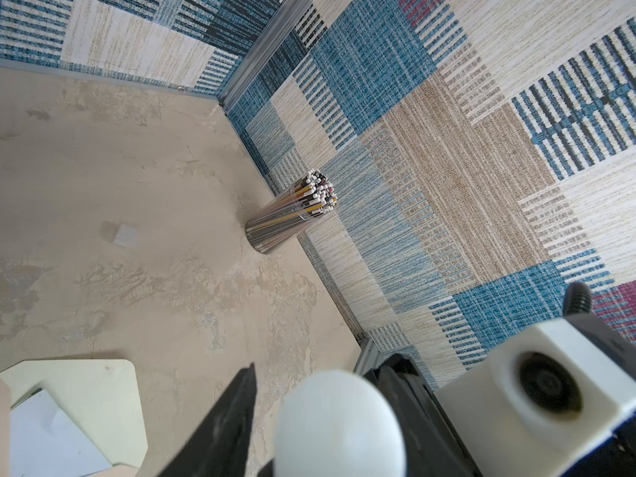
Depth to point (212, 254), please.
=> 47.4 cm
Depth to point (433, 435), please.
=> 6.5 cm
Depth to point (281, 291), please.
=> 56.3 cm
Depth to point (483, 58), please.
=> 46.8 cm
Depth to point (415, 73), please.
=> 52.1 cm
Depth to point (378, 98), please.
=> 56.4 cm
